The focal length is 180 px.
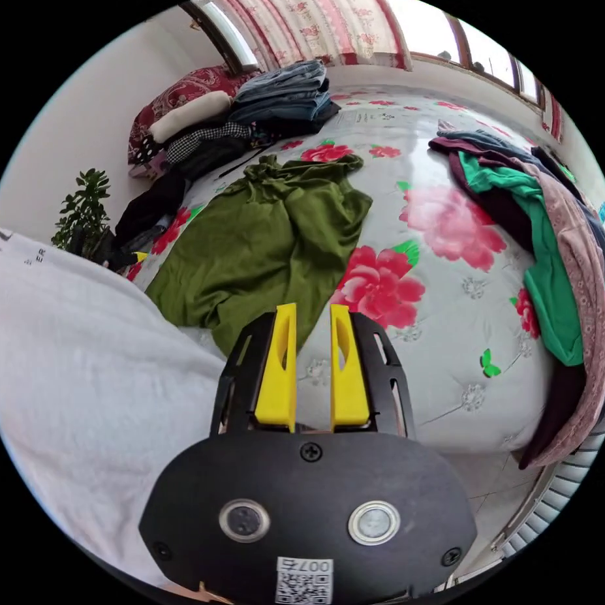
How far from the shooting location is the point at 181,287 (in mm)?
360

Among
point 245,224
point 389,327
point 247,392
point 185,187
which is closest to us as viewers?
point 247,392

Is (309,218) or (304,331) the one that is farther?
(309,218)

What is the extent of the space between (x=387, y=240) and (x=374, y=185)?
167mm

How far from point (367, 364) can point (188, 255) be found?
485 mm

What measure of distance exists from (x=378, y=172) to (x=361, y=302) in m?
0.341

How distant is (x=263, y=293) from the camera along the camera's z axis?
0.303 meters

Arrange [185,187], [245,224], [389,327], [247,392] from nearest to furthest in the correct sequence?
[247,392] < [389,327] < [245,224] < [185,187]

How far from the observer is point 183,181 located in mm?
607

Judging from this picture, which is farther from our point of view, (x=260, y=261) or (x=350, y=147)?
(x=350, y=147)

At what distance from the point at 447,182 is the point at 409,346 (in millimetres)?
400

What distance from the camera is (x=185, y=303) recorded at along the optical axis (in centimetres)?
32.9

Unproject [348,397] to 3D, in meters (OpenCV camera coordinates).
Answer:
(0.017, 0.036, 0.063)

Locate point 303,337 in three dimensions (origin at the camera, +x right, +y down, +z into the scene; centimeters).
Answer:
(0.1, 4.9, 25.4)

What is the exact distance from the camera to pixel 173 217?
1.848 feet

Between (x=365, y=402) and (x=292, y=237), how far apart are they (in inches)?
12.14

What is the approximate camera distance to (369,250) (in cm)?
28.1

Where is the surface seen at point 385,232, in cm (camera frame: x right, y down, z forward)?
(14.2, -12.1, 28.4)

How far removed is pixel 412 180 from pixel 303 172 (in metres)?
0.272

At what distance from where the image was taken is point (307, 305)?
0.895 feet

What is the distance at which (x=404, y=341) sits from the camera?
213mm

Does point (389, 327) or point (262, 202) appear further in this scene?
point (262, 202)

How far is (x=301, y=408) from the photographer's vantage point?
8.61 inches
